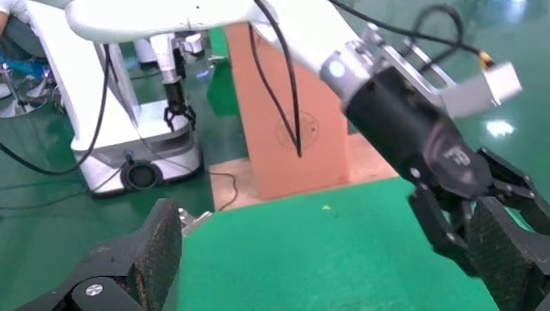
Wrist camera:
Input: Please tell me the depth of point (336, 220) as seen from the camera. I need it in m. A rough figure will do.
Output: 0.77 m.
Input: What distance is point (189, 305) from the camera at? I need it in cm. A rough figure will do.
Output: 64 cm.
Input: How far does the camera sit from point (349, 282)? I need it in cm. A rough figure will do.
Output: 65 cm.
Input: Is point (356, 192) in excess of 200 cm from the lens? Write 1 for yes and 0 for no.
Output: 0
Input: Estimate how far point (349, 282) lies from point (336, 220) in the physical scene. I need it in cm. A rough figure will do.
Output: 14 cm.
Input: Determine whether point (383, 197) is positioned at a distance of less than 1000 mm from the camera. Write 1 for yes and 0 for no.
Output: 1
